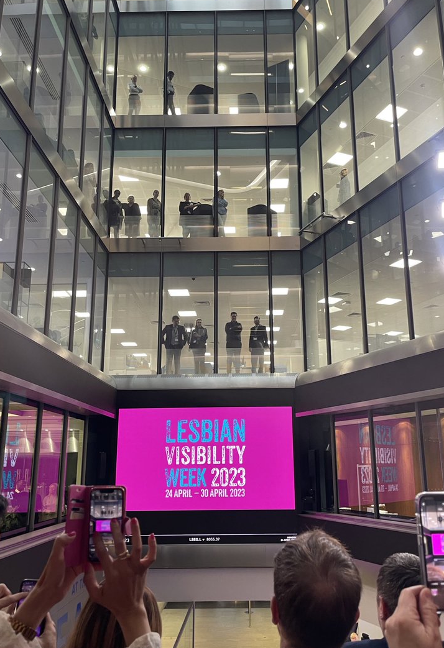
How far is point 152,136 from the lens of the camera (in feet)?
47.9

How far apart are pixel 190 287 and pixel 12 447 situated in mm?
7029

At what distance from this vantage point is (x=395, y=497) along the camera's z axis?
9.32 m

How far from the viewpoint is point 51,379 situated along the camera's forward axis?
823 cm

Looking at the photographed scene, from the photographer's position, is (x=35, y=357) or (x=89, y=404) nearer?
(x=35, y=357)

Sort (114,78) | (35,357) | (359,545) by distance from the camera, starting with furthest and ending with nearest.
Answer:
(114,78), (359,545), (35,357)

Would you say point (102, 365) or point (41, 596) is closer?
point (41, 596)

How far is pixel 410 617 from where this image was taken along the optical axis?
3.86ft

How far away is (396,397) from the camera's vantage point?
29.3 ft

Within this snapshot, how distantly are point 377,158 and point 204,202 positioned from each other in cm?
515

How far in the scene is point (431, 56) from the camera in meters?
9.06

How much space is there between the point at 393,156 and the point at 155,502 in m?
8.54

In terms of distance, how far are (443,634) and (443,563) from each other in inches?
294

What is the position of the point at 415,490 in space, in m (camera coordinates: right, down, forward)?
(3.27, 2.82, 8.98)

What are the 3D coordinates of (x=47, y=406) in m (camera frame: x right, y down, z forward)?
(-3.05, 1.44, 9.17)

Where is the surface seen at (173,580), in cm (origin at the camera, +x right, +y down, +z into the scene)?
(-101, 537, 1101)

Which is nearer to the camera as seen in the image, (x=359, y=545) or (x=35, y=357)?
(x=35, y=357)

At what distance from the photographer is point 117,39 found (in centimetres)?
1494

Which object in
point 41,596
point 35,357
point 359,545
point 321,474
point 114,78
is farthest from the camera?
point 114,78

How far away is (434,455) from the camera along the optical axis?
8.55 meters

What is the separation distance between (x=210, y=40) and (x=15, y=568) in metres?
14.4

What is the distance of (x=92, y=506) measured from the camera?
1.41m

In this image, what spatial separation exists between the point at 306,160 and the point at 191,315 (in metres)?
5.04
